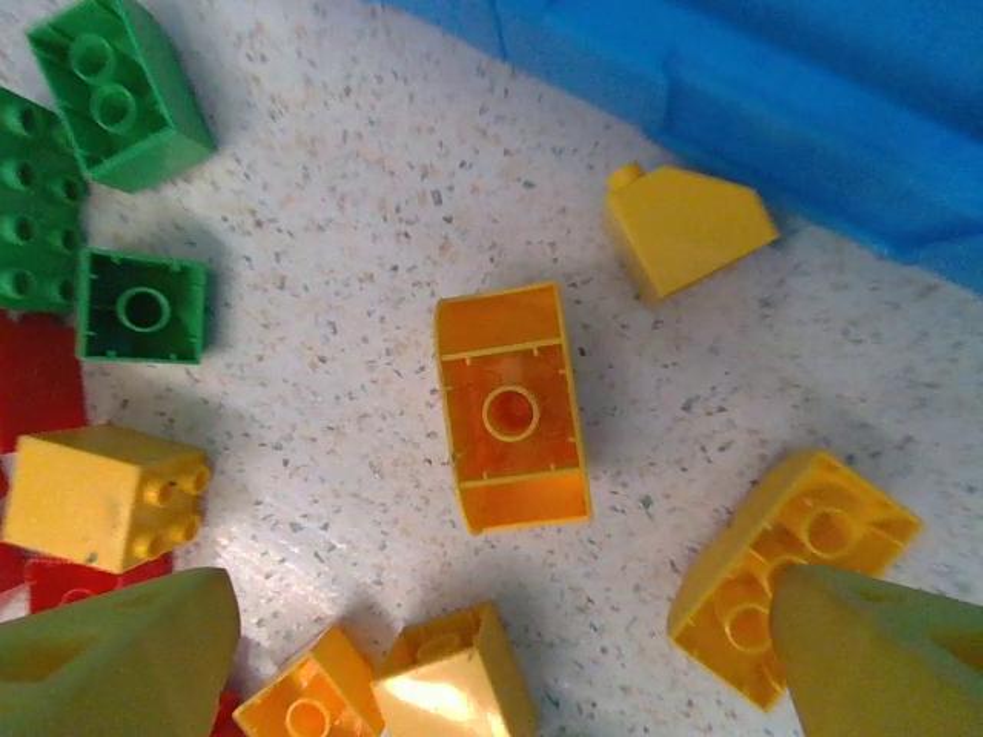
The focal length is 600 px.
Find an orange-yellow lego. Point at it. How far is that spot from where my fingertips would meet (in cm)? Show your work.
Where the fingertips would meet: pixel (502, 597), depth ≈ 9.3 cm
Orange-yellow lego: pixel (678, 223), depth ≈ 14.6 cm
Ahead = object depth - fingertip depth = 14.6 - 9.3 = 5.3 cm
Right of the fingertips ≈ 4.3 cm
Down from the fingertips ≈ -7.1 cm
Total distance = sqrt(ahead^2 + right^2 + down^2) = sqrt(5.3^2 + 4.3^2 + (-7.1)^2) = 9.8 cm
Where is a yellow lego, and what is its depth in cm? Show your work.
Pixel: (810, 513)
Edge pixels: (710, 667), (860, 478)
Span in the image = sqrt((860 - 710)^2 + (667 - 478)^2) = 241 px
Physical span ≈ 6.2 cm
Depth = focal length * physical span / span in the image = 600 * 6.2 / 241 = 15.4 cm
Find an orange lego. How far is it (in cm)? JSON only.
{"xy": [449, 682], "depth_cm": 15.6}
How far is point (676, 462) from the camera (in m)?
0.177
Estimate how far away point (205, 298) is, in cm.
19.4
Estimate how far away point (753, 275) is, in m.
0.173
